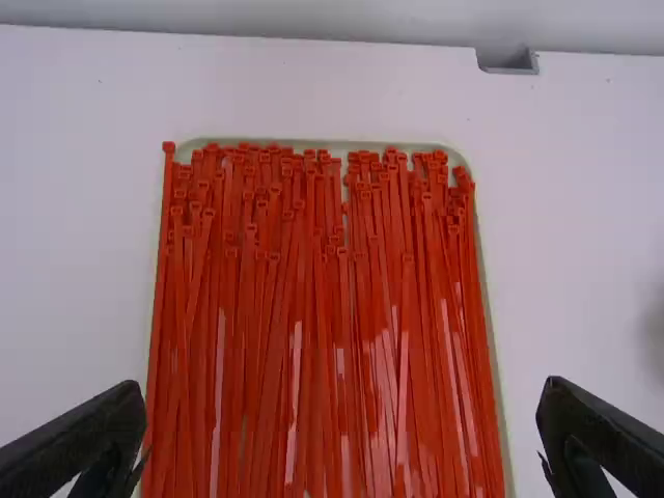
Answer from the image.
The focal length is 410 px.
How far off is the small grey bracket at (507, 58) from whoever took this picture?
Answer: 43.2 cm
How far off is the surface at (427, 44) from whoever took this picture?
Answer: 43.1 cm
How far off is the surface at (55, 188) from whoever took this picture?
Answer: 32.2 cm
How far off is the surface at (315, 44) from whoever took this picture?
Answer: 39.8 cm
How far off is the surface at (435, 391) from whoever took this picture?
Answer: 30.7 cm
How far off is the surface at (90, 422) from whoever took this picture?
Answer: 7.4 cm
